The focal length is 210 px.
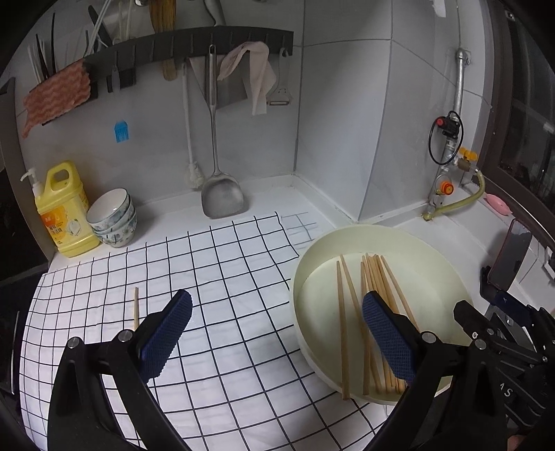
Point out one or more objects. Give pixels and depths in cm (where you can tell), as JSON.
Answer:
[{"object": "metal spatula", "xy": [222, 197], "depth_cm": 44.1}, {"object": "rack", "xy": [187, 45]}, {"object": "grid cloth", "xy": [215, 277], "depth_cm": 34.4}, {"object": "rag", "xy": [253, 76], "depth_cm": 33.0}]

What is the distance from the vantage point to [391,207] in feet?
1.448

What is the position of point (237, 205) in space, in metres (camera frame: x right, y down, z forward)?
(-0.089, -0.059, 0.467)

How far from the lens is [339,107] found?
1.193ft

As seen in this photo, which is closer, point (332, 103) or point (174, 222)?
point (332, 103)

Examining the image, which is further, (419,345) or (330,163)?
(330,163)

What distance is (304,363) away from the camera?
237 mm

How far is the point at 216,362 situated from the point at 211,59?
0.493 m

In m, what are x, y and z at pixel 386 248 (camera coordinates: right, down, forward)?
(0.199, 0.031, 0.350)

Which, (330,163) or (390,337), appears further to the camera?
(330,163)

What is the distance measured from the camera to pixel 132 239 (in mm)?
407

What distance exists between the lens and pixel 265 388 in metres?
0.209

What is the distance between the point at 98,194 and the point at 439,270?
2.417 feet

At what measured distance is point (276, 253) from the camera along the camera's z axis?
394 mm

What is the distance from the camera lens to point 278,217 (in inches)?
17.63

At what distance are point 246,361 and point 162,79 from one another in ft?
1.730

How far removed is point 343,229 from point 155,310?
13.04 inches

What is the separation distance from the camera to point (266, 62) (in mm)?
314
